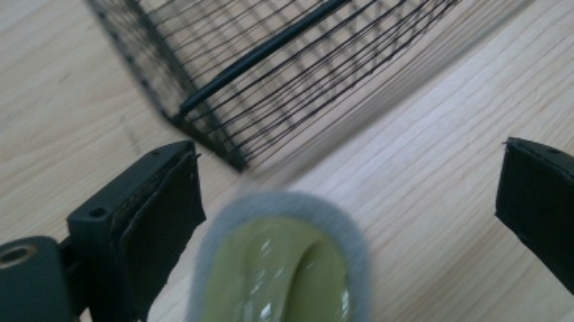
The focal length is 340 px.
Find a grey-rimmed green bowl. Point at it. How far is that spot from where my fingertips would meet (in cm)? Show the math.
Where the fingertips would meet: at (342, 157), depth ≈ 11.4 cm
Grey-rimmed green bowl: at (282, 260), depth ≈ 14.6 cm
Ahead = object depth − fingertip depth = 14.6 − 11.4 = 3.2 cm
Right of the fingertips ≈ -2.3 cm
Down from the fingertips ≈ 4.7 cm
Straight-line distance = √(ahead² + right² + down²) = √(3.2² + (-2.3)² + 4.7²) = 6.1 cm
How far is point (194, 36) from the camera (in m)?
0.22
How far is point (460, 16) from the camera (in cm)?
20.3
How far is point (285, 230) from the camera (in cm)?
15.2
